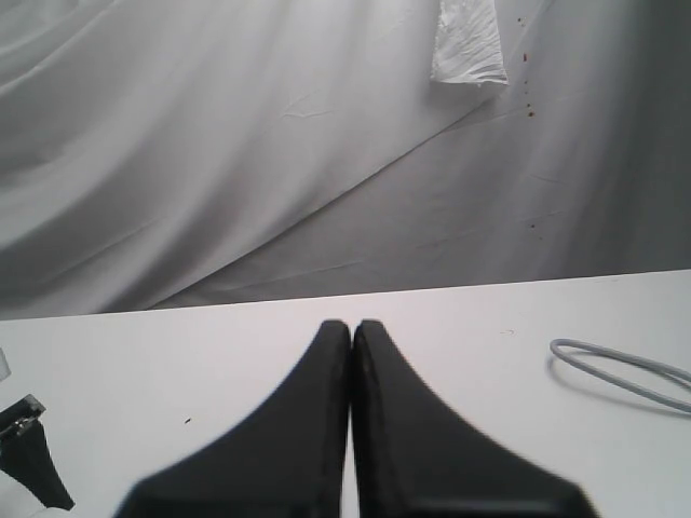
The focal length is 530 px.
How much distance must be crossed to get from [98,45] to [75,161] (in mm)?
277

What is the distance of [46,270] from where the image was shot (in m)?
1.36

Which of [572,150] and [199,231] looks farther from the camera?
[199,231]

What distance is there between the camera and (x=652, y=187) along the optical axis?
112.2 centimetres

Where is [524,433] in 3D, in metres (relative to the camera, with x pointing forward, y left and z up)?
(0.426, -0.142, -0.156)

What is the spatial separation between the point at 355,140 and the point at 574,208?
49.9 cm

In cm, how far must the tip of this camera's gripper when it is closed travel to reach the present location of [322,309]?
60.4

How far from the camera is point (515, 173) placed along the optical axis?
116.2 cm

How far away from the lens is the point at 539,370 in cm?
50.1

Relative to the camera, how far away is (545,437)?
418 millimetres

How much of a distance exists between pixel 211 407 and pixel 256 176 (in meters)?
0.76

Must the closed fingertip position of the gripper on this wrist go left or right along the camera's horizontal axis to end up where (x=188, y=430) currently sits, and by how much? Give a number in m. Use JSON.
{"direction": "left", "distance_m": 0.151}

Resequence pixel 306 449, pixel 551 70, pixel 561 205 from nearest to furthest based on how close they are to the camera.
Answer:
1. pixel 306 449
2. pixel 551 70
3. pixel 561 205

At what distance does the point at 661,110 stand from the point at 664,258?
313 mm

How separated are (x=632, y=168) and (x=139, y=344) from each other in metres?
1.00

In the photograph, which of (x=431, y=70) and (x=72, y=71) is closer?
(x=431, y=70)

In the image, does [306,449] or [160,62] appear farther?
[160,62]

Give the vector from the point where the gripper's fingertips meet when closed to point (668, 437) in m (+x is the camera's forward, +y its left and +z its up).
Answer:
(0.274, -0.237, -0.114)

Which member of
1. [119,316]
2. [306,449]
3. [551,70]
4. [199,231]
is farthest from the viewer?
[199,231]

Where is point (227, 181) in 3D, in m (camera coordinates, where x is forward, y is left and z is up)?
(1.236, 0.273, 0.127)

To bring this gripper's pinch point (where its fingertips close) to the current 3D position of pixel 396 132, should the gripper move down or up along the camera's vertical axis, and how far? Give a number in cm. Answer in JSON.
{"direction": "up", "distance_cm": 26.1}

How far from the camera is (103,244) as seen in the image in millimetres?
1335

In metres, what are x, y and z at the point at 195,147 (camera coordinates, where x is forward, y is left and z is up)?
(1.214, 0.338, 0.203)

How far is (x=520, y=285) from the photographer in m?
0.68

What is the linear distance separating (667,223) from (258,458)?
127.5 cm

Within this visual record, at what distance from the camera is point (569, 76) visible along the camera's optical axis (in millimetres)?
1093

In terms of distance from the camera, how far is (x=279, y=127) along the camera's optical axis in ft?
3.90
